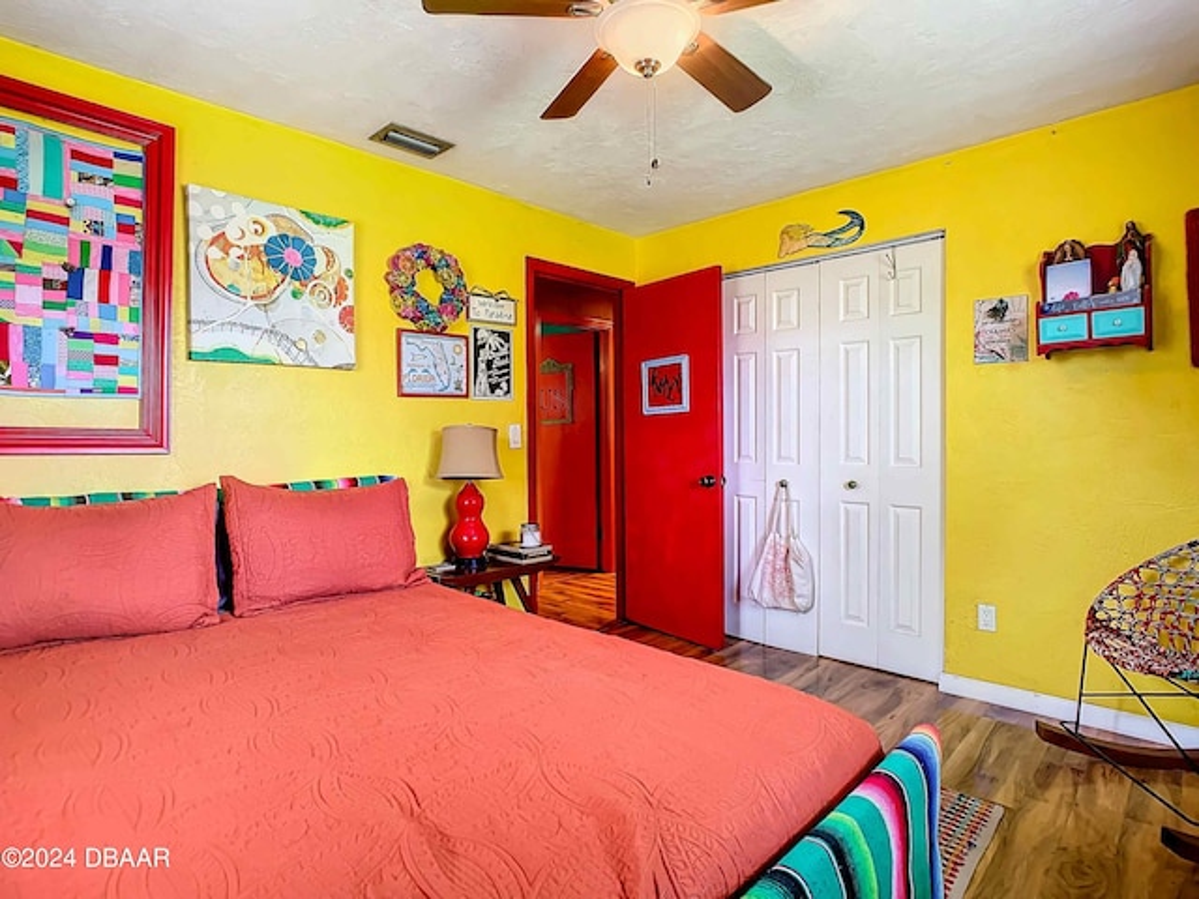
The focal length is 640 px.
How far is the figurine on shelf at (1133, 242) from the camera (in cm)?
234.0
